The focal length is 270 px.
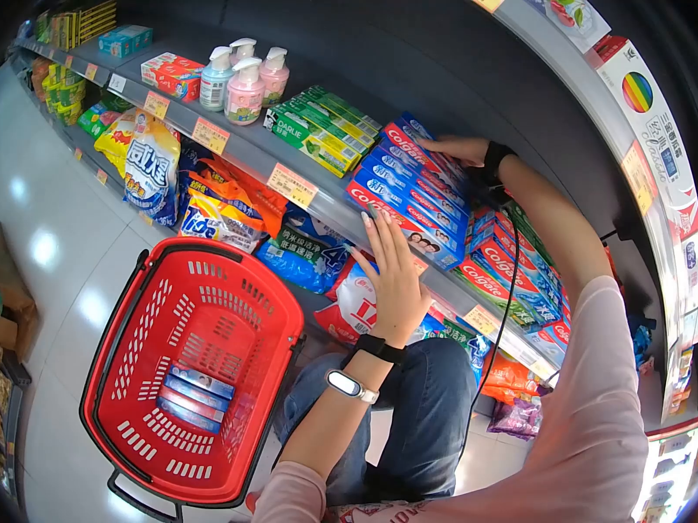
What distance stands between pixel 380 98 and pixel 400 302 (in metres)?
0.46

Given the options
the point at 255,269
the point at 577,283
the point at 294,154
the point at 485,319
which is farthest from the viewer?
the point at 255,269

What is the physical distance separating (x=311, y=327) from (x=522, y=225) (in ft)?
1.90

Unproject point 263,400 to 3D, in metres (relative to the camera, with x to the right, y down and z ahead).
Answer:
(-0.142, 0.227, 0.382)

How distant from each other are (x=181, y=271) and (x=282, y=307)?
224mm

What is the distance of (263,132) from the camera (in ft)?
1.11

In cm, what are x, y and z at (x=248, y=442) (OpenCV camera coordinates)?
(-16.4, 29.3, 34.1)

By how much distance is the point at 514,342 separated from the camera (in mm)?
412

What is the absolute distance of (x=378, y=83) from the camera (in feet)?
1.67

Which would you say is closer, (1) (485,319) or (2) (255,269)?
(1) (485,319)

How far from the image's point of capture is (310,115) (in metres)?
0.34

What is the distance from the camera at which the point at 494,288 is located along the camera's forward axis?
36.3cm

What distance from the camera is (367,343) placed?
12.67 inches

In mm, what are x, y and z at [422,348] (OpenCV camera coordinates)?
(139, 163, 474)

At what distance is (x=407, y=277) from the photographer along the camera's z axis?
0.34 meters

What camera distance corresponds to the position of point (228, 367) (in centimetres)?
63.8

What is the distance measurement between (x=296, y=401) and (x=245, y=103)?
418 mm

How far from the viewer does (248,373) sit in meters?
0.57

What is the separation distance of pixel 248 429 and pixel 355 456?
0.594ft

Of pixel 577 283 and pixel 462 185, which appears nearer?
pixel 577 283

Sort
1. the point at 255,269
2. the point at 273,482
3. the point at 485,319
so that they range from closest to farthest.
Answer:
the point at 273,482
the point at 485,319
the point at 255,269

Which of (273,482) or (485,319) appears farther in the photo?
(485,319)

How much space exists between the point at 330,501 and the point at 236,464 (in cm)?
16.9
